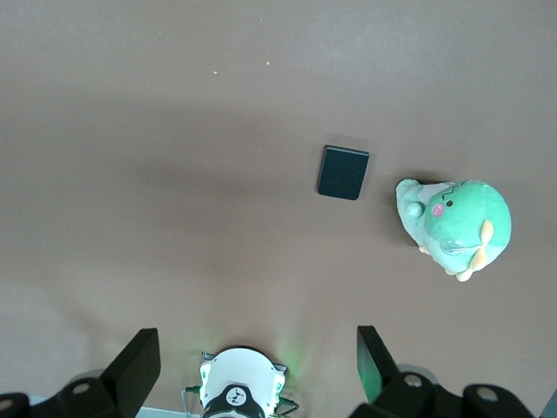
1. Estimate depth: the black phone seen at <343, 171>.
The camera is 563 mm from the black phone seen at <343, 171>.
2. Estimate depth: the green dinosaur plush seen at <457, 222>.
The camera is 415 mm from the green dinosaur plush seen at <457, 222>.
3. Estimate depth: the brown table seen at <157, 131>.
The camera is 561 mm from the brown table seen at <157, 131>.
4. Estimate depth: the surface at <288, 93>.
The camera is 528 mm from the surface at <288, 93>.
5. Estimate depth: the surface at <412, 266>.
The camera is 629 mm from the surface at <412, 266>.
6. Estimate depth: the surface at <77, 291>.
The camera is 695 mm from the surface at <77, 291>.
